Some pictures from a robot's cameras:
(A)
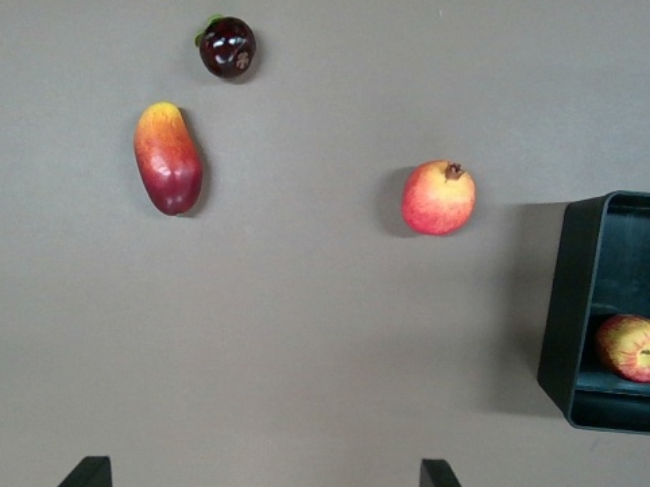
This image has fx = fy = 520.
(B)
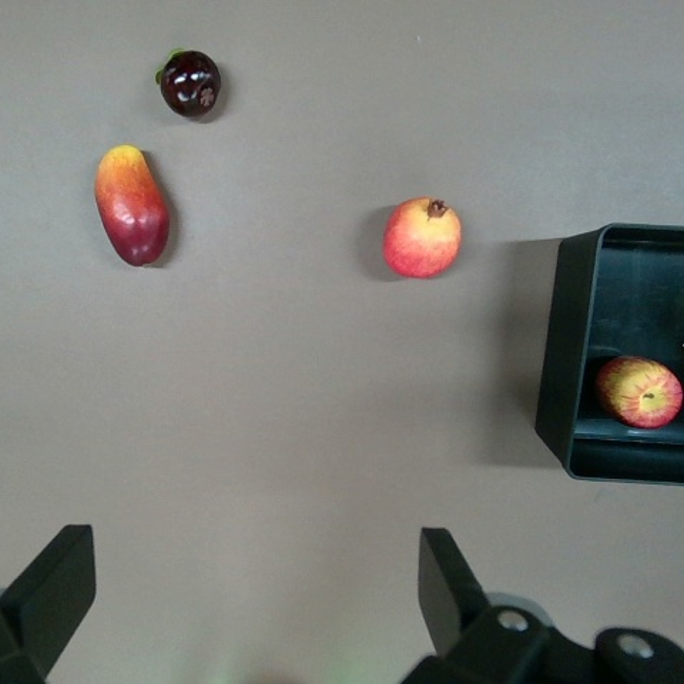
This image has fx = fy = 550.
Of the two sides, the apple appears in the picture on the right.
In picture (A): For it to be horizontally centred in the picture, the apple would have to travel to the left.
